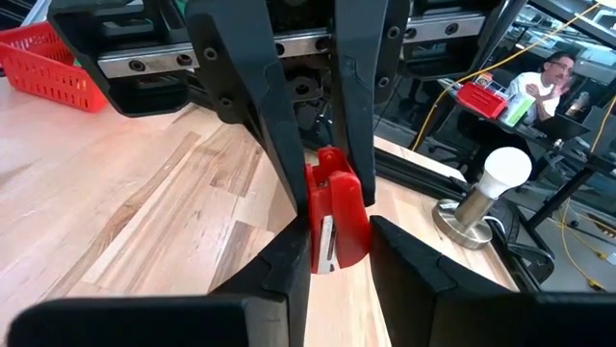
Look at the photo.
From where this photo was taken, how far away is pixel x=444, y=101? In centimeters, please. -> 216.7 cm
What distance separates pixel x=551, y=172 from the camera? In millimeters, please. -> 3524 mm
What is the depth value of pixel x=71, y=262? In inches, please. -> 9.1 in
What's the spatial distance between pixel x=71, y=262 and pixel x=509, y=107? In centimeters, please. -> 237.2 cm
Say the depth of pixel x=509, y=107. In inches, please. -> 79.8 in
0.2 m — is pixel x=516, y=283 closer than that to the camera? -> nope
